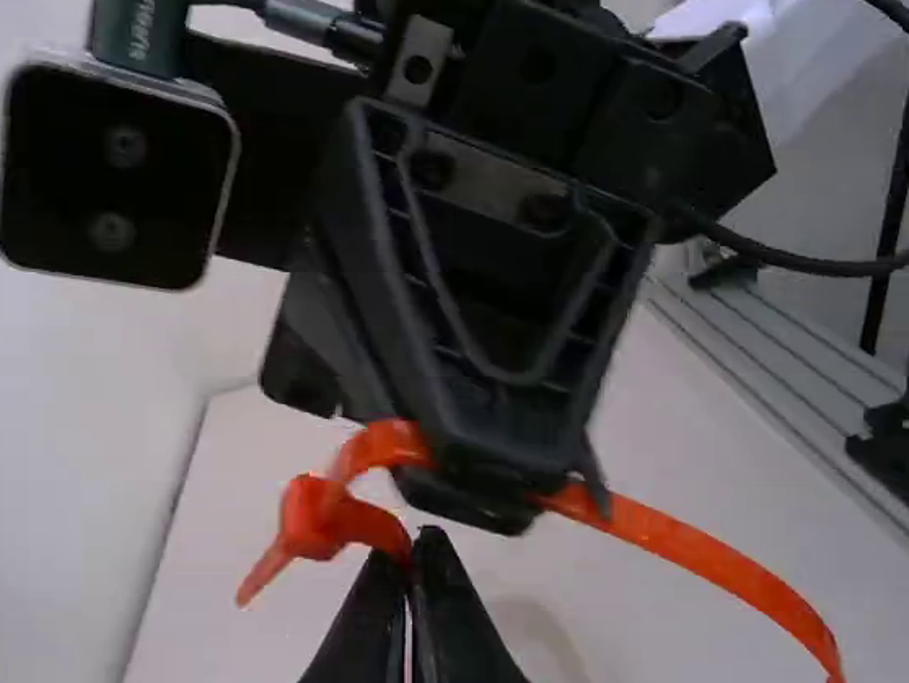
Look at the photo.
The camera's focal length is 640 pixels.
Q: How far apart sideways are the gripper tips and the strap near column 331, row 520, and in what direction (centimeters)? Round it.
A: left by 1 centimetre
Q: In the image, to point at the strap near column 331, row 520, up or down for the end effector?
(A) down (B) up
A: (B) up
